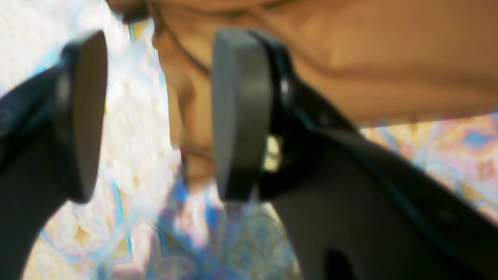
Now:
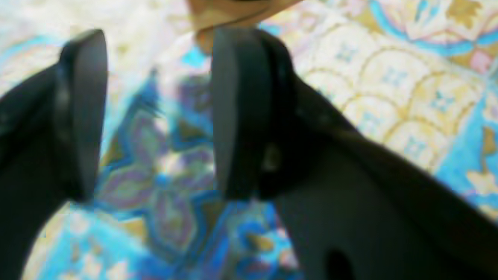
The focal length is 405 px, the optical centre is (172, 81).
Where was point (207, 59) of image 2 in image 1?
[190, 195]
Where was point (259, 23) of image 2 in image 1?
hidden
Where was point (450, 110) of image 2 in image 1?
hidden
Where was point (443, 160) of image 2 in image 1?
out of view
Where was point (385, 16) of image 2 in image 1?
hidden
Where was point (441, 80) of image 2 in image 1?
hidden
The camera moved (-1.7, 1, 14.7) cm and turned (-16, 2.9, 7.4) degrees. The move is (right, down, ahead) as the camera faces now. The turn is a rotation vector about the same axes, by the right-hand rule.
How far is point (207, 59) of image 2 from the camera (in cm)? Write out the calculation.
Same point in image 1: (190, 195)
Lens distortion: small
Without the rotation = (190, 195) rotated by (16, -2.9, -7.4) degrees = (176, 77)
Shift in x = 176 − 207 = -31 px
Pixels from centre = 176 − 172 = 4 px
Depth = (focal length × move right − pixels from centre × move ahead) / shift = (405 × (-1.7) − 4 × 14.7) / (-31) = (-688.5 − 58.8) / (-31) = -747.3 / (-31) = 24.1 cm
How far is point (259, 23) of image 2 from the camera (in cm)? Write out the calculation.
Same point in image 1: hidden, so can't triangulate
Estimated depth ≈ 23.8 cm
